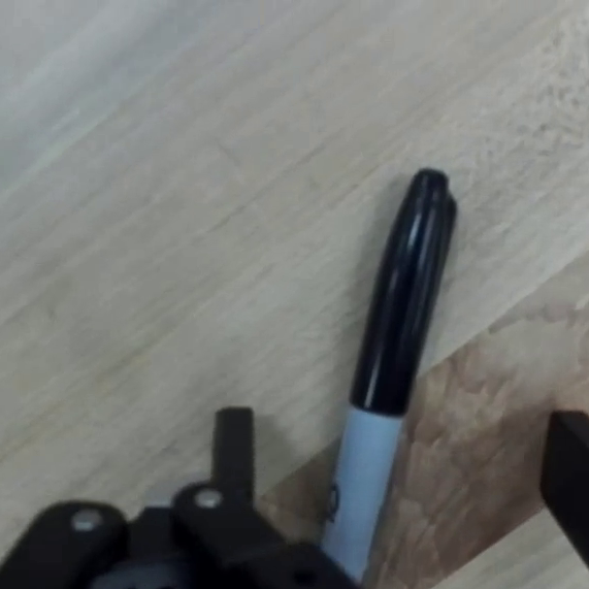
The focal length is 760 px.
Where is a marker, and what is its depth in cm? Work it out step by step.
Pixel: (427, 213)
Opposite edges: (356, 365), (413, 380)
Span in the image = sqrt((413 - 356)^2 + (380 - 365)^2) = 59 px
Physical span ≈ 1.2 cm
Depth = focal length * physical span / span in the image = 760 * 1.2 / 59 = 15.5 cm
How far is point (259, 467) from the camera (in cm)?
17.2
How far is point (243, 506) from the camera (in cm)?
12.1
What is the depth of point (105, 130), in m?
0.159
